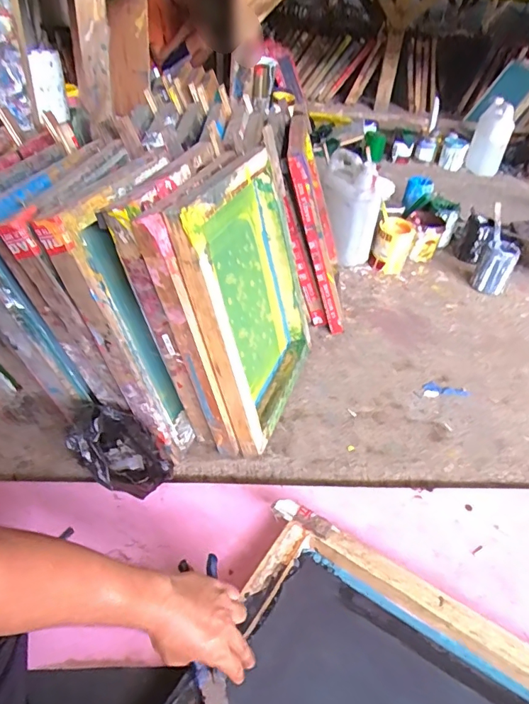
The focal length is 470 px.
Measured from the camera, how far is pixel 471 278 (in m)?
1.373

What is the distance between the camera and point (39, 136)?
0.828 m

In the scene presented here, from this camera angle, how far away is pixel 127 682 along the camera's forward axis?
0.581 meters

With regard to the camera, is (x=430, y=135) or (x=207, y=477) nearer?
(x=207, y=477)

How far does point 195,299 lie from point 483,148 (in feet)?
6.254

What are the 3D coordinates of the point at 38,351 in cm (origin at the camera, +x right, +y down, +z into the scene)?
(-33.9, -0.1, 70.0)

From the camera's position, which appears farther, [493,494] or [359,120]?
[359,120]

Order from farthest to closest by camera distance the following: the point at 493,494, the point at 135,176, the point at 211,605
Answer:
the point at 493,494 > the point at 135,176 > the point at 211,605

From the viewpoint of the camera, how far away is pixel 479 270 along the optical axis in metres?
1.341

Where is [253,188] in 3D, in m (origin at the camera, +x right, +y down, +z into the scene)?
(-0.021, -0.310, 0.880)

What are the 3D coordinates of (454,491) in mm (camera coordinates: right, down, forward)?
(336, 246, 823)

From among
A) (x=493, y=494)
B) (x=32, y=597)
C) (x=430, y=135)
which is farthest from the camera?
(x=430, y=135)

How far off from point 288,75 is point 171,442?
2.199 m

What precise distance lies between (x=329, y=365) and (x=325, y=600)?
1.717 feet

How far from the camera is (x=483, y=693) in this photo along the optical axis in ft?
1.937

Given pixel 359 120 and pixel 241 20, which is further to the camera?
pixel 359 120

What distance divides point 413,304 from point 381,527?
28.03 inches

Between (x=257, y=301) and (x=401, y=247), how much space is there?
0.650 meters

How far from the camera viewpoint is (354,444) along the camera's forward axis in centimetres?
90.8

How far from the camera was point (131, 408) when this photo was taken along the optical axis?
752 millimetres

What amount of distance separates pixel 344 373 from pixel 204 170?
533 millimetres

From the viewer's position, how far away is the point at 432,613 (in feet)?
2.074

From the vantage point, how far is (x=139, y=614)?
0.474m
